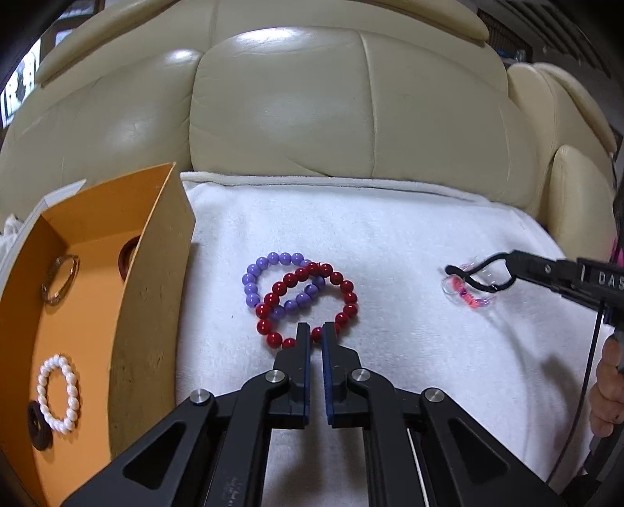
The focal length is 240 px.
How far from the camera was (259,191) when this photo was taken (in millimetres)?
257

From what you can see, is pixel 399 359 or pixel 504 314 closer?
pixel 399 359

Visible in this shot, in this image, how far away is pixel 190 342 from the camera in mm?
134

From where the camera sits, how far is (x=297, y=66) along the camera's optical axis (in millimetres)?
227

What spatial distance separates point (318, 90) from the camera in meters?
0.235

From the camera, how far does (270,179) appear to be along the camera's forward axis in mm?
271

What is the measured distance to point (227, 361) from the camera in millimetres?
129

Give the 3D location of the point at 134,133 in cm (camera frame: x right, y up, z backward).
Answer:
(-25.7, 19.4, -23.6)

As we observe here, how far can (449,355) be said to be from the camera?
0.137 metres

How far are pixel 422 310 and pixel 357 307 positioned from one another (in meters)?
0.050

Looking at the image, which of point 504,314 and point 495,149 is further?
point 495,149

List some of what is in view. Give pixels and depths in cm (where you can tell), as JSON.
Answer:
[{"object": "cream leather sofa", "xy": [312, 117], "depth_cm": 24.6}, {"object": "white fluffy towel", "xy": [390, 242], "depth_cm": 20.9}, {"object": "red bead bracelet", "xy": [347, 291]}, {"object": "open orange cardboard box", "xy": [148, 273], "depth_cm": 10.8}]

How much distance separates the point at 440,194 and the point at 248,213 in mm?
260

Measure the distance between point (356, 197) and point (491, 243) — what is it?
0.178m

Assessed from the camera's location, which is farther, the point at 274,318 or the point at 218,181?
the point at 218,181

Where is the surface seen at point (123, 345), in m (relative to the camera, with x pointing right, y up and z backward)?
(-0.082, -0.034, -0.076)

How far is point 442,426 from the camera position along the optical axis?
0.169ft

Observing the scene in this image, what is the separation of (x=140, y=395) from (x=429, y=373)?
0.163 metres
